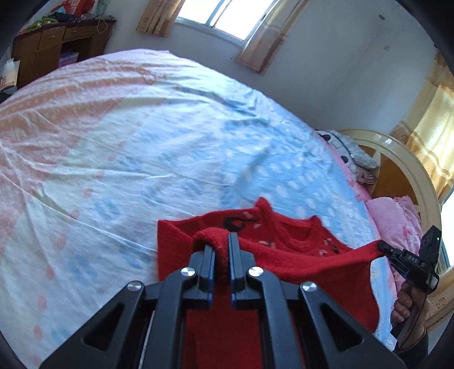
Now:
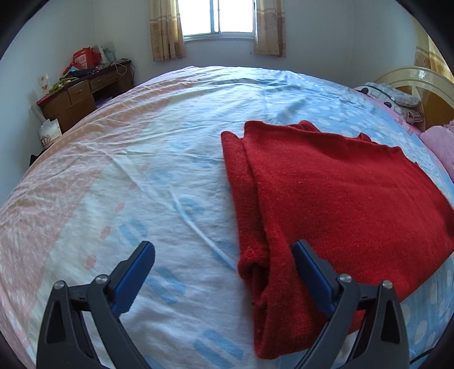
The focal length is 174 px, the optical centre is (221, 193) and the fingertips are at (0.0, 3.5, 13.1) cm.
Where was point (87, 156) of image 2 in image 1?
[2, 178]
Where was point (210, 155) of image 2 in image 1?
[141, 242]
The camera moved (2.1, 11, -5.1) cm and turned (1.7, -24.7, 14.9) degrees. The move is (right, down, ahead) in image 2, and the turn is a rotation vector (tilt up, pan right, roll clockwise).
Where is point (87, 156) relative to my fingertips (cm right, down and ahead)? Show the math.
In image 1: (2, 178)
Lens distortion: too large to triangulate
Depth ≈ 22.2 cm
Right of the camera ≈ -22.6 cm
Down from the camera ≈ -6.2 cm
Offset = (right, down, depth) − fingertips = (-22.6, -6.2, 22.2) − (0.0, 3.5, 13.1) = (-22.6, -9.7, 9.1) cm
Between the fingers? no
